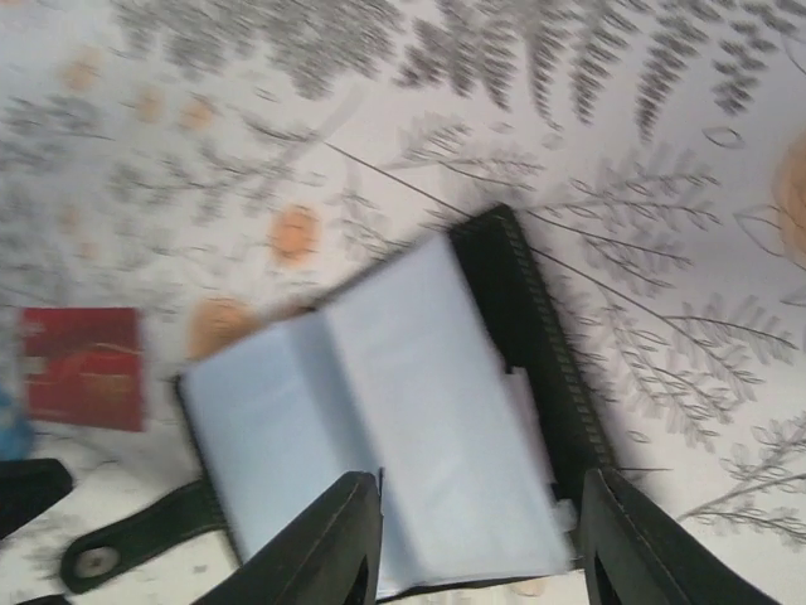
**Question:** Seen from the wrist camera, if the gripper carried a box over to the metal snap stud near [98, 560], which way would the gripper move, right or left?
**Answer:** left

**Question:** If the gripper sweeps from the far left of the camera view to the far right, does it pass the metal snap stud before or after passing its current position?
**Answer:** before

